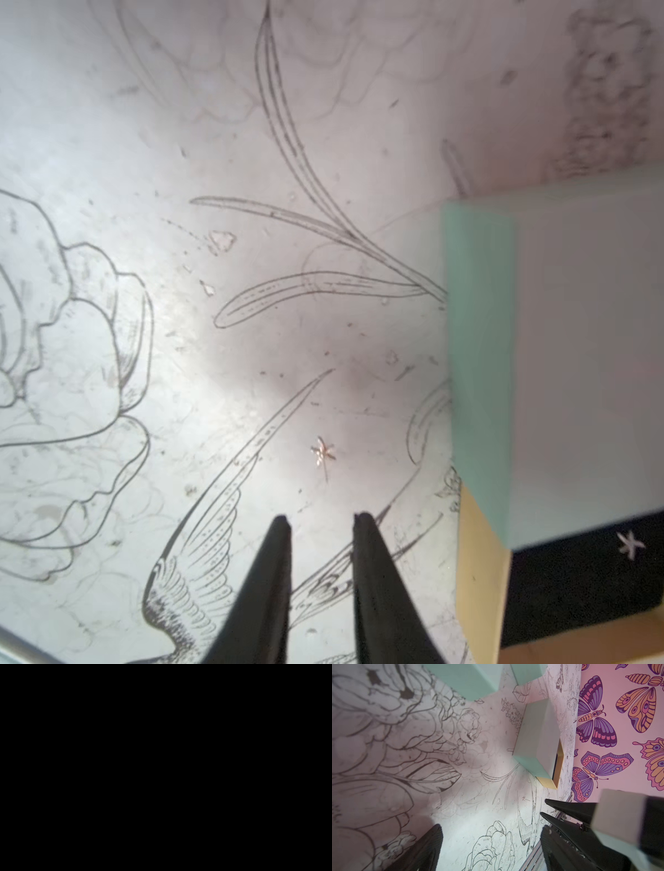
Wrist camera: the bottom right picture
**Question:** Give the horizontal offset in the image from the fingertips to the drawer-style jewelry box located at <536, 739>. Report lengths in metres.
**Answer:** right by 0.063 m

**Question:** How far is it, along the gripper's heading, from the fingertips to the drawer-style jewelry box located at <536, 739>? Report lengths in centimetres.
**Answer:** 9.9 cm

